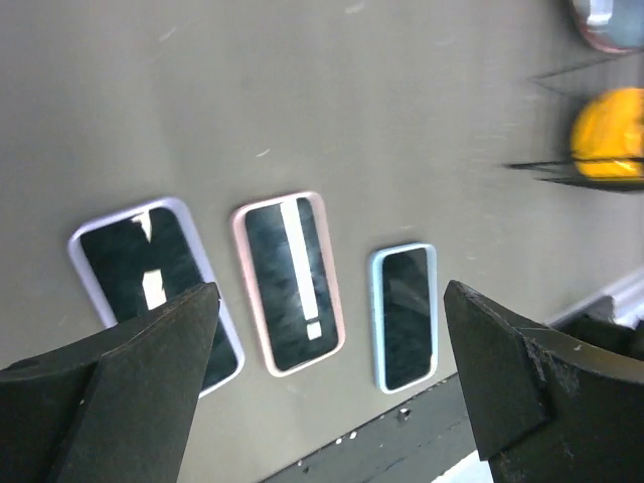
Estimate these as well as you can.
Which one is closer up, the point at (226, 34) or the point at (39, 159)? The point at (39, 159).
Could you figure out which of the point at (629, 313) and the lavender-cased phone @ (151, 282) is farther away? The point at (629, 313).
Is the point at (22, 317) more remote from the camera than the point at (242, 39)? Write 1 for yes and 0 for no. 0
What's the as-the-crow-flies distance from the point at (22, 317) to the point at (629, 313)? 86.4 cm.
